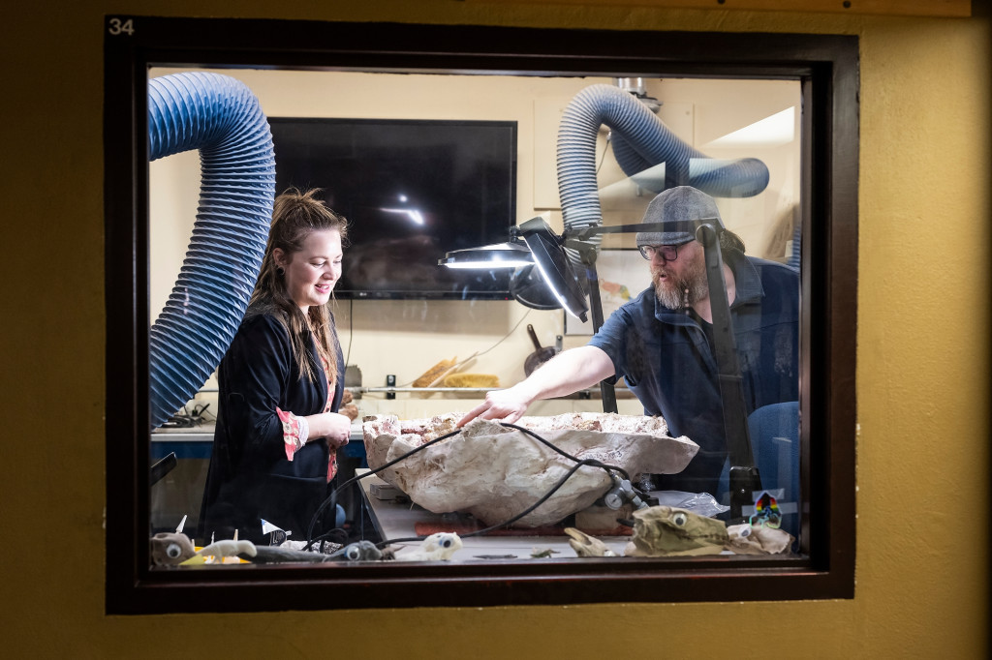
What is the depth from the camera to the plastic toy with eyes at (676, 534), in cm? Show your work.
Opposite edges: (632, 531), (728, 531)
Actual size across the line of sight: about 20.2 cm
Size in the image = 728 - 632 = 96 px
Focal length: about 720 px
Depth = focal length * actual size / size in the image = 720 * 20.2 / 96 = 151.5 cm
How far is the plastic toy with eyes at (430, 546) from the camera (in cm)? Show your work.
Opposite edges: (396, 552), (455, 552)
Actual size across the line of sight: about 12.5 cm
Size in the image = 455 - 396 = 59 px
Depth = focal length * actual size / size in the image = 720 * 12.5 / 59 = 152.5 cm
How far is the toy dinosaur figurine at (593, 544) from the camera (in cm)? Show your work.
Opposite edges: (564, 532), (616, 555)
Actual size across the line of sight: about 12.3 cm
Size in the image = sqrt((616 - 564)^2 + (555 - 532)^2) = 57 px
Depth = focal length * actual size / size in the image = 720 * 12.3 / 57 = 155.4 cm
